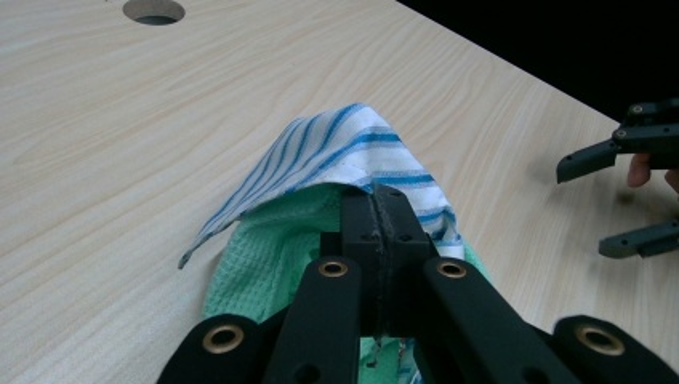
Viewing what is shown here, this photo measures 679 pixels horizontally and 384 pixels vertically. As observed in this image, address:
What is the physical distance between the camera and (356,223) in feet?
0.299

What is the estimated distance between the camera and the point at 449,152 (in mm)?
279

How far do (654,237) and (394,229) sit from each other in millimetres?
212

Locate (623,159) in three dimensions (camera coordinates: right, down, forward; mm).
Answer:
(269, -31, 326)

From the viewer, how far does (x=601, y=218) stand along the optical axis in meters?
0.272

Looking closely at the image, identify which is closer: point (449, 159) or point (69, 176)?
point (69, 176)

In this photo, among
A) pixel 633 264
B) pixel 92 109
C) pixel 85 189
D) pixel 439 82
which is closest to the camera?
pixel 85 189

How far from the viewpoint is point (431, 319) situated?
6.9cm

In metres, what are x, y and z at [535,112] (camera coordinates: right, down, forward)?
(0.195, -0.079, 0.343)

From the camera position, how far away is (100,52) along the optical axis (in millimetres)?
260

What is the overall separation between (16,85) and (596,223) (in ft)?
1.382

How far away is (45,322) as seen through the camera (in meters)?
0.150

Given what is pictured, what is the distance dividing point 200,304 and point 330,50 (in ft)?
0.837

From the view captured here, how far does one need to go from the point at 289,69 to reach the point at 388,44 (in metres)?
0.124

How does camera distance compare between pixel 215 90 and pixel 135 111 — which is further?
pixel 215 90

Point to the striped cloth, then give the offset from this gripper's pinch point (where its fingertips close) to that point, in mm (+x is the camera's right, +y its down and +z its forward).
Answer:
[353,151], offset (-4, -23, 21)

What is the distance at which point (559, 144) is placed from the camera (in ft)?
1.050

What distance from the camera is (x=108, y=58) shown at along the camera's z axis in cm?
25.7
